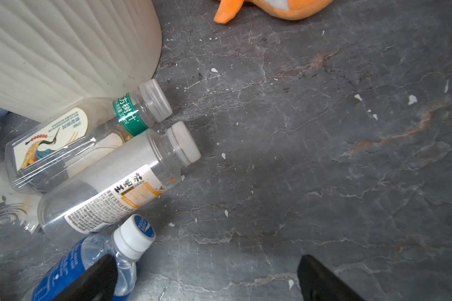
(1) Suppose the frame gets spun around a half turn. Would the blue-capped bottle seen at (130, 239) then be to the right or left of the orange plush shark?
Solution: right
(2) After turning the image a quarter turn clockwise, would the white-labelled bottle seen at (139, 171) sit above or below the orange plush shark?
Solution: above
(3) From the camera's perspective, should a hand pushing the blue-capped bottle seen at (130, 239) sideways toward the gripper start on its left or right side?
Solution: left
